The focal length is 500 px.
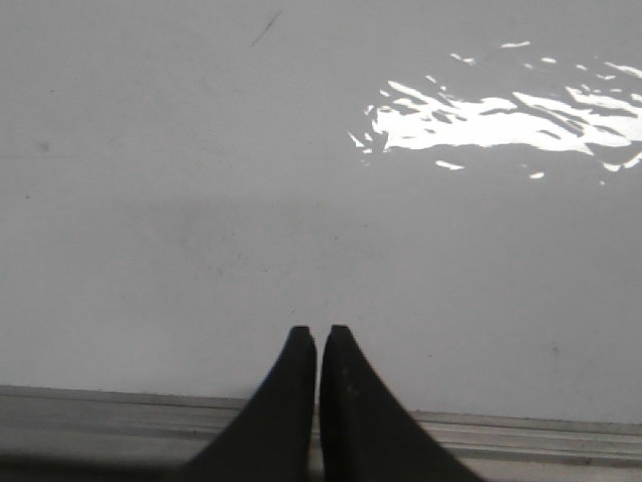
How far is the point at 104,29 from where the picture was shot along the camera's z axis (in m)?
0.179

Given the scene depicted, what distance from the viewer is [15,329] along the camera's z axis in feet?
0.527

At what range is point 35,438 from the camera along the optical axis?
147 millimetres

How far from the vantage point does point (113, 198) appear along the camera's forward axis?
0.168 metres

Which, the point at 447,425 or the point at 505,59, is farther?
the point at 505,59

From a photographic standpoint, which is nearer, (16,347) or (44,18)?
(16,347)

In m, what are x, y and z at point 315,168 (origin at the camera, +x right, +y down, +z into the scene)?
(-0.002, -0.024, 0.167)

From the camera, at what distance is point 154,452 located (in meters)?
0.144

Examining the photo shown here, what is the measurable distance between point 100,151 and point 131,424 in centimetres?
8.9

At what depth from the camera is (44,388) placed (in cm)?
15.7

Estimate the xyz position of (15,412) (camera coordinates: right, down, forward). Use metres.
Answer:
(-0.092, 0.052, 0.153)

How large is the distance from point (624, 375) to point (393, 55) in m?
0.127

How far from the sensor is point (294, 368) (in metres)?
0.092

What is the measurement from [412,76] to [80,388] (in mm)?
149

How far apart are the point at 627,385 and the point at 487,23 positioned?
0.417 ft

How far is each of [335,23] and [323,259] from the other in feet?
0.282

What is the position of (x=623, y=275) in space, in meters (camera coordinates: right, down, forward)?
(0.095, 0.011, 0.159)

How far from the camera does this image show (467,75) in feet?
0.564

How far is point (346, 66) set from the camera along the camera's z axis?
0.571 ft

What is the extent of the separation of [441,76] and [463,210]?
4.8cm

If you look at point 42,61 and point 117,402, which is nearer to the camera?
point 117,402
